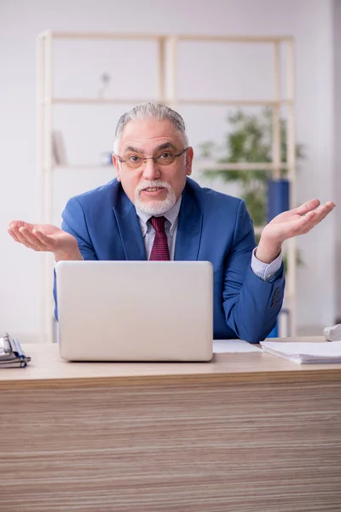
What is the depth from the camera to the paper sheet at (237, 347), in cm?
185.3
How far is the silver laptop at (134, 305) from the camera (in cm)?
153.0
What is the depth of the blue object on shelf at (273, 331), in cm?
308.7
